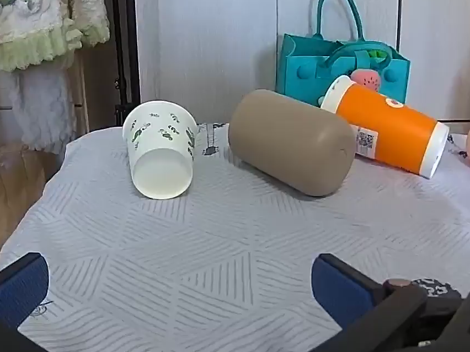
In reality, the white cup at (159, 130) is 5.8 cm wide.
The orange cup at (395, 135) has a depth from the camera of 37.7 cm.
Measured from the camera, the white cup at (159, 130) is 36.1 cm away.
